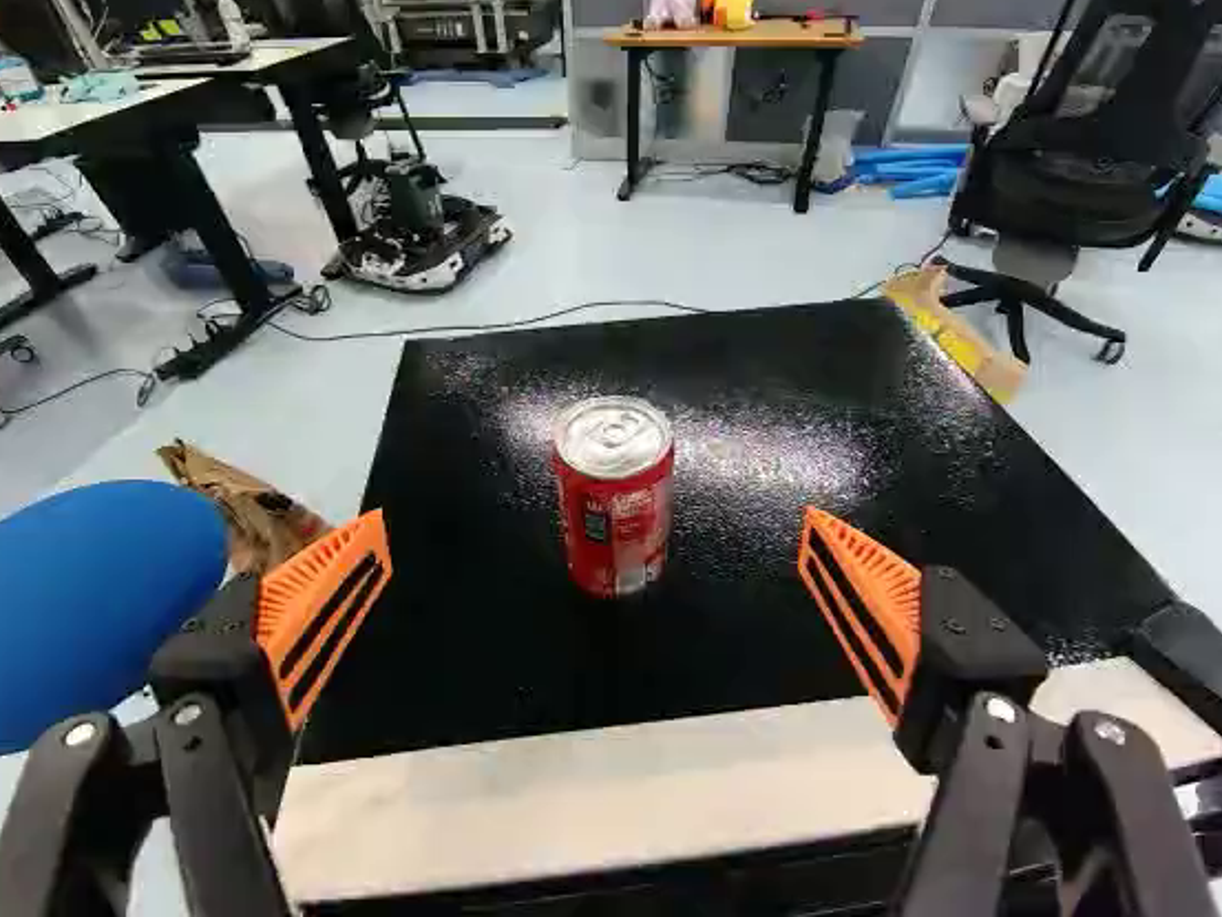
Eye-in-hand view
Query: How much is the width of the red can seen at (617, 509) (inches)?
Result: Just about 2.1 inches.
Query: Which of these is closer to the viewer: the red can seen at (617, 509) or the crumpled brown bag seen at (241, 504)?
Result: The nearer one is the red can.
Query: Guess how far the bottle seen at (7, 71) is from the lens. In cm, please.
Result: 139.6 centimeters from the camera.
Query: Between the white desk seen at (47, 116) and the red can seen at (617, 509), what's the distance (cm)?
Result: roughly 190.3 centimeters
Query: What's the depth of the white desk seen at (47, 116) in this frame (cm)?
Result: 128.9 centimeters.
